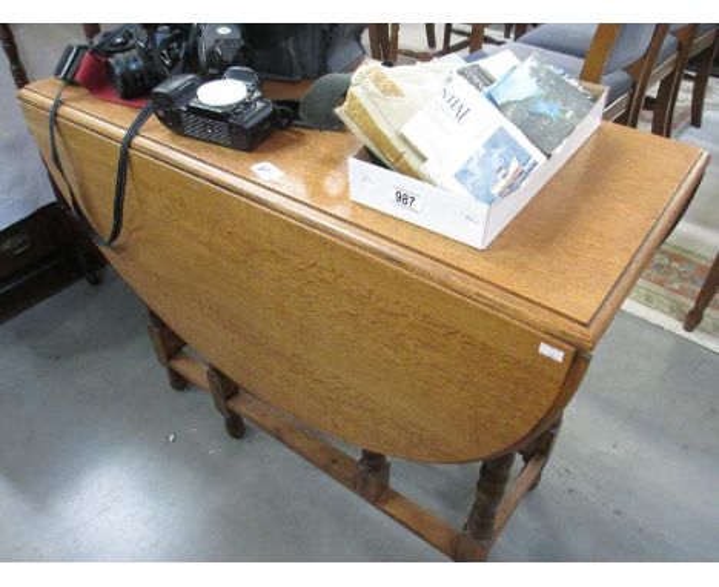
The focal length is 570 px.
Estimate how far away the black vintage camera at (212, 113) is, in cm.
86.7
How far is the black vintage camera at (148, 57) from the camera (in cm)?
98.2
